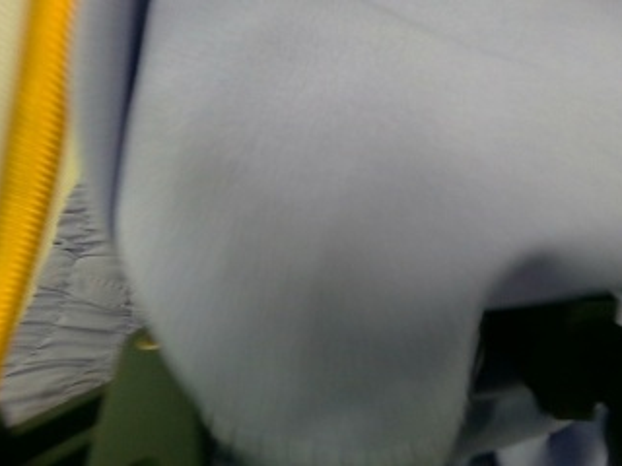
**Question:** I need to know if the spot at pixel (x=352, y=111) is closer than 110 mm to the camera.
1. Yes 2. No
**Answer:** 1. Yes

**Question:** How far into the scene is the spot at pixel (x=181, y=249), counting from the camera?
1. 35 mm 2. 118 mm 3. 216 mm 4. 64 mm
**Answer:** 4. 64 mm

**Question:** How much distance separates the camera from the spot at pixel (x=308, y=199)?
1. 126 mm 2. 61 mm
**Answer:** 2. 61 mm

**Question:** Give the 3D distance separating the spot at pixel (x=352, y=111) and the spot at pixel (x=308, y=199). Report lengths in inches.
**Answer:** 0.6 in

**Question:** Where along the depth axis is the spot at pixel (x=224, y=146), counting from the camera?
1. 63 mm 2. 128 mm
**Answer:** 1. 63 mm

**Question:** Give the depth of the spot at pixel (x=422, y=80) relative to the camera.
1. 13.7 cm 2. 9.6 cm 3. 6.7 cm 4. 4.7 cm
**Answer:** 3. 6.7 cm

